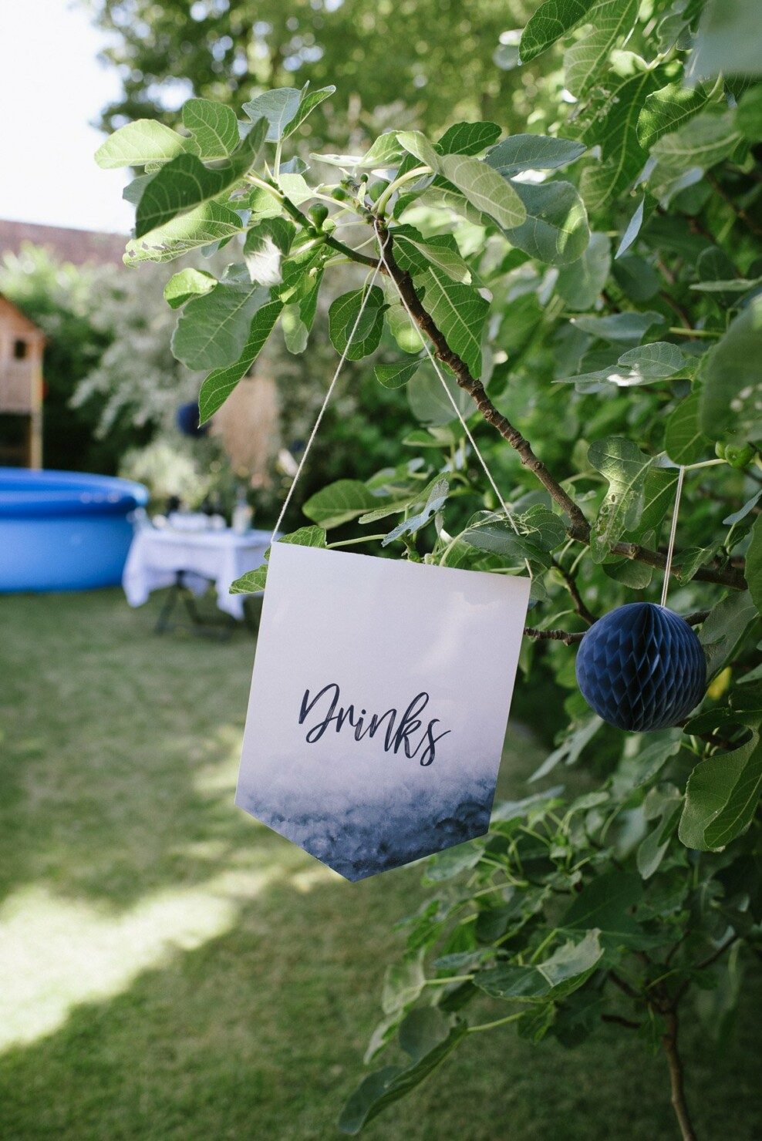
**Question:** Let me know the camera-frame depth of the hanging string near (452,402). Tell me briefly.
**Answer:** I'd say 0.976 m.

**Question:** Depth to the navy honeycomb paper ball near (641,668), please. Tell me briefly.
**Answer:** 0.927 m or so.

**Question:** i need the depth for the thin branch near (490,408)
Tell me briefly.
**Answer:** About 0.986 m.

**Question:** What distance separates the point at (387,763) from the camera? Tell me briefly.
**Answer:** The point at (387,763) sits about 0.981 m away.

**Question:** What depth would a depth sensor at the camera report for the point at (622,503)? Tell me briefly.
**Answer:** It's 0.982 m away.

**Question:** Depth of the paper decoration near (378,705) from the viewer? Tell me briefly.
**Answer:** 0.974 m.

